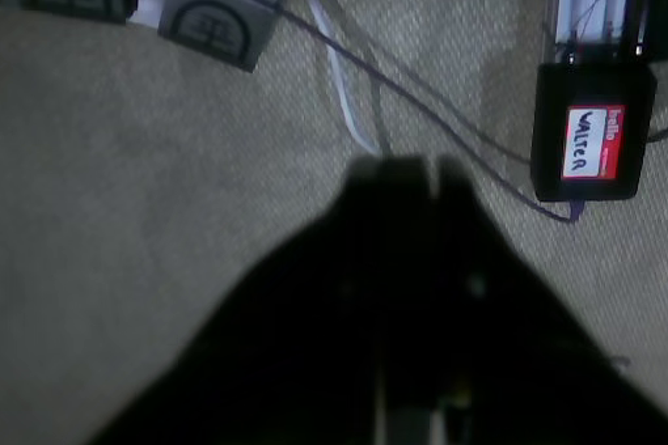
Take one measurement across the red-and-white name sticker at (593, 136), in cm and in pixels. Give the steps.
True size ≈ 5.8 cm
Endpoints: (589, 181), (597, 105)
Size in pixels = √((597 − 589)² + (181 − 105)²) = 76 px
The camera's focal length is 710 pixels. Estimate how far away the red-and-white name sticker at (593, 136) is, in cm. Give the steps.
Distance = focal length × true size / size in pixels = 710 × 5.8 / 76 = 54.2 cm
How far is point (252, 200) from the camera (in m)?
0.67
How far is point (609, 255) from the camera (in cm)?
73.3
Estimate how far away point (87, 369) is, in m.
0.81
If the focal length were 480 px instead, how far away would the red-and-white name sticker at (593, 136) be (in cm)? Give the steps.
Distance = focal length × true size / size in pixels = 480 × 5.8 / 76 = 36.6 cm
